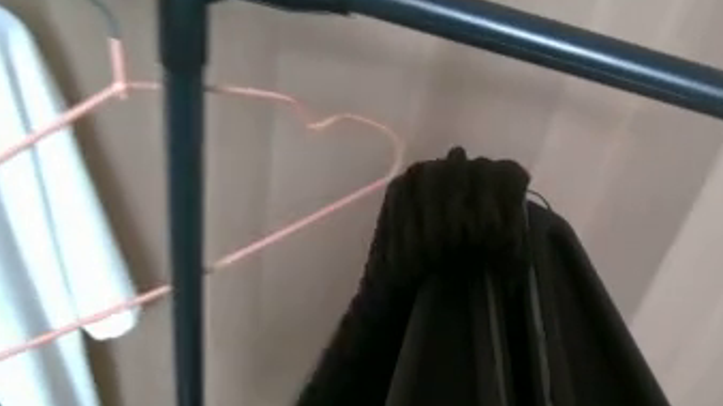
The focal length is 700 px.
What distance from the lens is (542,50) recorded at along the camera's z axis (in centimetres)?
28.6

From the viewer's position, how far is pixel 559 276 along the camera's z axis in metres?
0.106

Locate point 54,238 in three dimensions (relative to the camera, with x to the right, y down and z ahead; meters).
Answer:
(-0.273, 0.033, 0.665)

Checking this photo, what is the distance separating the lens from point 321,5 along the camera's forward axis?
0.300 meters

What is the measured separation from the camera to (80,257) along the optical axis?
68.5 centimetres

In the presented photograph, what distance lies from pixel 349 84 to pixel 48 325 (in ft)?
1.230

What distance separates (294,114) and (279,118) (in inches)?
0.63

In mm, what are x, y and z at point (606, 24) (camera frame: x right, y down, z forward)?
(181, -132, 506)

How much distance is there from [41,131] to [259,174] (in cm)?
18.4

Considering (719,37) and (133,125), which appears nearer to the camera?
(719,37)

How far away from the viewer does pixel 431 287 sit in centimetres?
10.7

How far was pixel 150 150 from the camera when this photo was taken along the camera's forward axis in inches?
27.94

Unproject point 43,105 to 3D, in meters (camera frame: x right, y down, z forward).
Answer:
(-0.249, -0.076, 0.594)

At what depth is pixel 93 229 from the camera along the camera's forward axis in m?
0.681

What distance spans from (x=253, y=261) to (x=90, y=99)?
0.225 metres

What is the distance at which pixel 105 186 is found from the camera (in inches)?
28.58

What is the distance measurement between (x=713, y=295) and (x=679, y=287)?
34mm

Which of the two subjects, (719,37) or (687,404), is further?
(687,404)

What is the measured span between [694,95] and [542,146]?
12.07 inches

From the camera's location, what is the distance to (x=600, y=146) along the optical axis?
1.870 ft

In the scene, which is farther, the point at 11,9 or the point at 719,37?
the point at 11,9
